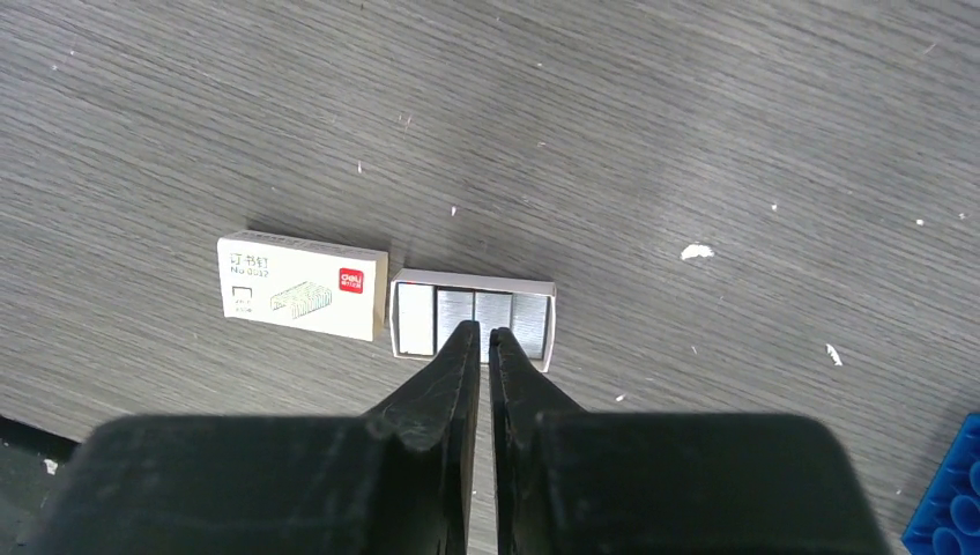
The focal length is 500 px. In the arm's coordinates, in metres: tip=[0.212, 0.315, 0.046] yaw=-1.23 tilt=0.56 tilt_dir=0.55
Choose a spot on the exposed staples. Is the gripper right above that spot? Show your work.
Exposed staples: at (522, 317)
Where the gripper would land: (492, 306)
Offset right in the image ≈ 0.010 m
Offset up in the image ≈ -0.004 m
Image right, in the arm's axes = (cos(yaw), sin(yaw)) = (cos(-1.23), sin(-1.23)) = (0.334, -0.942)
Image up, in the arm's axes = (-sin(yaw), cos(yaw)) = (0.942, 0.334)
Move = offset right × image right + offset up × image up = 0.010 × (0.334, -0.942) + (-0.004) × (0.942, 0.334) = (0.000, -0.011) m
New position = tip + move = (0.212, 0.315) + (0.000, -0.011) = (0.212, 0.304) m
Distance to move = √(0.000² + (-0.011)²) = 0.011 m
Lined up (within 0.02 m)? 0.011 < 0.02, so yes
